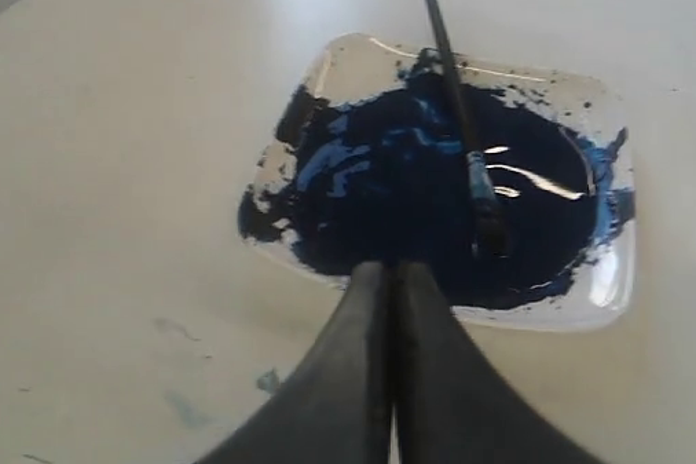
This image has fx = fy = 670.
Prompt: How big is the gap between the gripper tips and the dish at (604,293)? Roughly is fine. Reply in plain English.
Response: Straight-line range from the fingertips to the dish at (604,293): 0.30 m.

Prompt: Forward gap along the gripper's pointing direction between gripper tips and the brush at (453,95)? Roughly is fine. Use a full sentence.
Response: Along the tool axis, the brush at (453,95) sits beyond the tool tip by 0.38 m.

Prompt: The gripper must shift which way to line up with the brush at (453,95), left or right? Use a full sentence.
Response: Measured against the claw, the brush at (453,95) lies right.

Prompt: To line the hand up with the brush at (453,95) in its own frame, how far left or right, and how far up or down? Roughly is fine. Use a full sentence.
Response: In the gripper's own frame, pointing the fingers straight at the brush at (453,95) calls for a shift of 0.05 m right and 0.08 m down.

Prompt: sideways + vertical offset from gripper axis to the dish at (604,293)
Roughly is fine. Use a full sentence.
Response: Aligning the claw with the dish at (604,293) in the gripper's own frame takes 0.12 m right and 0.15 m down.

